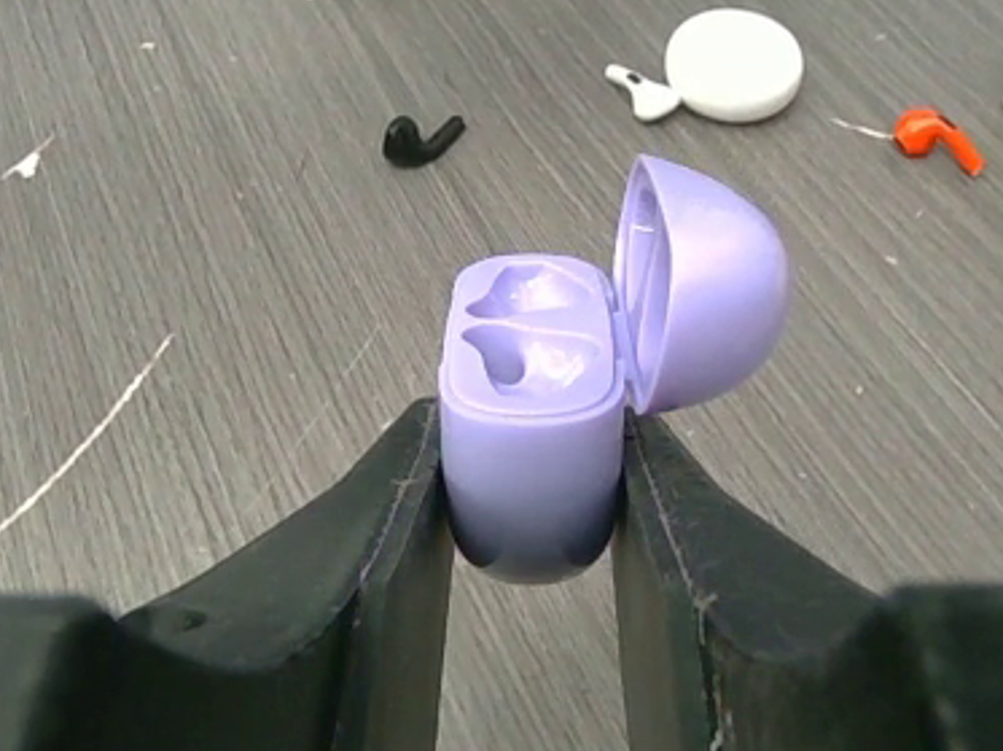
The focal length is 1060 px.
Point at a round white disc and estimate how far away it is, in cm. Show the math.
Location: (732, 60)
Edge pixels: (665, 65), (802, 65)
Apparent span = 802 - 665 = 137 px
Real span: about 4.8 cm
Depth = focal length * real span / apparent span = 1060 * 4.8 / 137 = 37.1 cm
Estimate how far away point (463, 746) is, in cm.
24.3
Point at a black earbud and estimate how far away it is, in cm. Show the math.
Location: (404, 146)
Edge pixels: (383, 142), (453, 142)
Apparent span = 453 - 383 = 70 px
Real span: about 2.5 cm
Depth = focal length * real span / apparent span = 1060 * 2.5 / 70 = 37.9 cm
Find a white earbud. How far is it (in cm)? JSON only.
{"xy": [654, 100], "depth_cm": 37.2}
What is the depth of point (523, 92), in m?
0.385
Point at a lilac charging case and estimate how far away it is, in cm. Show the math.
Location: (552, 343)
Edge pixels: (450, 508), (723, 185)
Apparent span = sqrt((723 - 450)^2 + (508 - 185)^2) = 423 px
Real span: about 4.7 cm
Depth = focal length * real span / apparent span = 1060 * 4.7 / 423 = 11.8 cm
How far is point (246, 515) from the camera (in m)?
0.278
